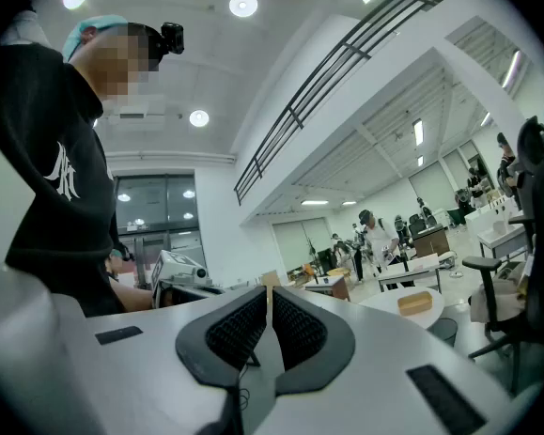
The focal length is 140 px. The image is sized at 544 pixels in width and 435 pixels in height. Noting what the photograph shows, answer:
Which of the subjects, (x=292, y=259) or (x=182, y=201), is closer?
(x=182, y=201)

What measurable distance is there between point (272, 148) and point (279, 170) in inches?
28.50

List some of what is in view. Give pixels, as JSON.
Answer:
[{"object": "container", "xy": [414, 302]}]

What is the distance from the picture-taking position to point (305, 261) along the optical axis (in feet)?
17.818

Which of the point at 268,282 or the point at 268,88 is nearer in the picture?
the point at 268,88

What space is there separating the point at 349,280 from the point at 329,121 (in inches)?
162.79

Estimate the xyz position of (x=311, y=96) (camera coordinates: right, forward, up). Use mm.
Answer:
(697, 1979, 2112)

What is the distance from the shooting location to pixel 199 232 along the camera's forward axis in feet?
12.773

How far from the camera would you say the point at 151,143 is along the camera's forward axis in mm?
3312

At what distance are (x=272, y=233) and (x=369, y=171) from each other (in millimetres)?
3847

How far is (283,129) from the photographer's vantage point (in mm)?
2644

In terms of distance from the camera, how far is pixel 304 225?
243.35 inches

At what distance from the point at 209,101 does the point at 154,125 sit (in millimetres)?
1723

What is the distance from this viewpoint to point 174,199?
3.855 meters

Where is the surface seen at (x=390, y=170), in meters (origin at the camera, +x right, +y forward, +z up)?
(4.150, 4.002, 1.641)

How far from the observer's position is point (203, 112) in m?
3.049

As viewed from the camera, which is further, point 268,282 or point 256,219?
point 256,219

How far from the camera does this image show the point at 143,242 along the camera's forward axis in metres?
2.981
